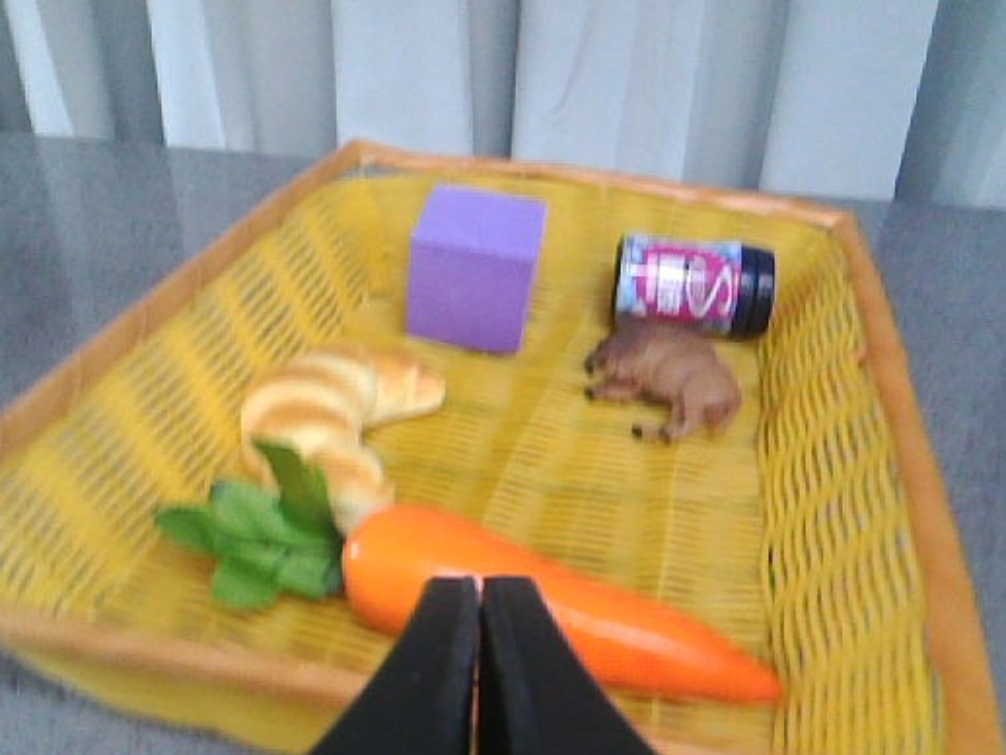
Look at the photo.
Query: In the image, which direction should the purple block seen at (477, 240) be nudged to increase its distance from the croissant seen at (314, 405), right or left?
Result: Right.
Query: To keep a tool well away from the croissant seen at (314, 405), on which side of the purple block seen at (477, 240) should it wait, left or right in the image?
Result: Right.
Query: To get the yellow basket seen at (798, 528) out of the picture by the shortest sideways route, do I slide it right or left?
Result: Right.
